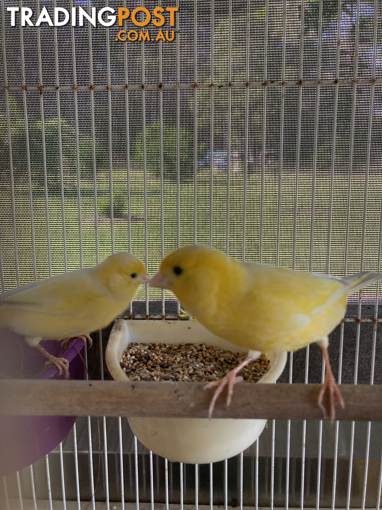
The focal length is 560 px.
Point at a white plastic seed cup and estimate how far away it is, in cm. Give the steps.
Location: (180, 429)
Opposite edges: (121, 319), (231, 456)
Size in the image = sqrt((231 - 121)**2 + (456 - 319)**2) = 176 px
Real size ~ 10.3 cm
Distance from the camera = focal length * real size / size in the image = 560 * 10.3 / 176 = 32.8 cm
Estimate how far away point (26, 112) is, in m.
0.371
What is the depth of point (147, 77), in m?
0.373
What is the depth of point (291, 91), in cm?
37.0
